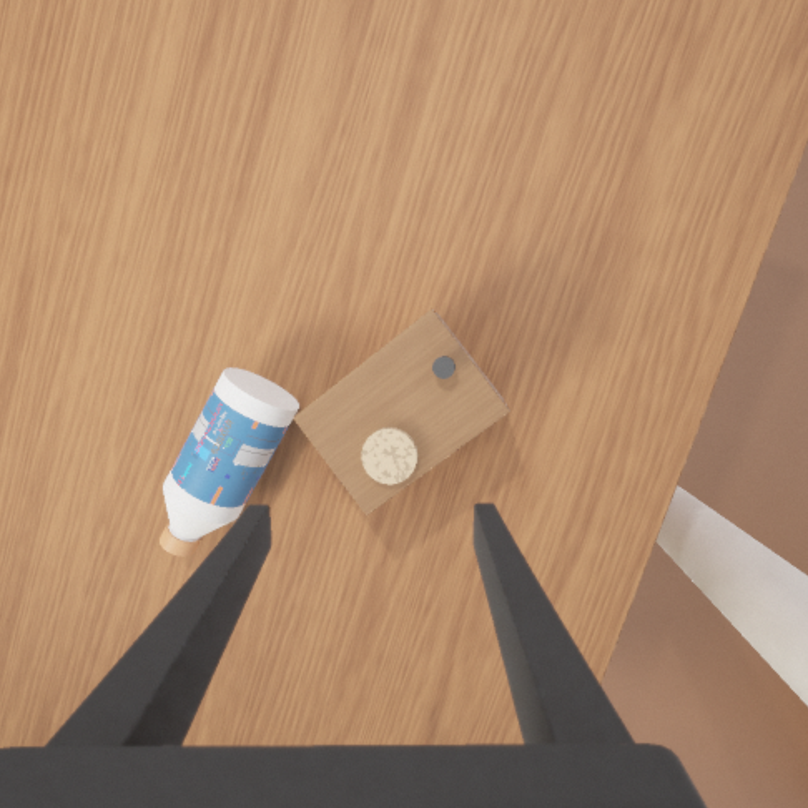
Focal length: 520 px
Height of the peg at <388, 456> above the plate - 0.6 cm
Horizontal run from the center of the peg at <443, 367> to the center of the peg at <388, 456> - 6.9 cm
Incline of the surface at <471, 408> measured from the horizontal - 0°
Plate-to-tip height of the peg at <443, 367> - 1.2 cm
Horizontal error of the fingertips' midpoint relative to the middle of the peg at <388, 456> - 2.6 cm
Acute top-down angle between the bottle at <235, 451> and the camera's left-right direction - 60°
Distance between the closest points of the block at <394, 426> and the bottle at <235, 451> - 1.3 cm
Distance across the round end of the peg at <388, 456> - 3.7 cm
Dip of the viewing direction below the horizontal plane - 80°
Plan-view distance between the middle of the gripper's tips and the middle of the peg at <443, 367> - 4.7 cm
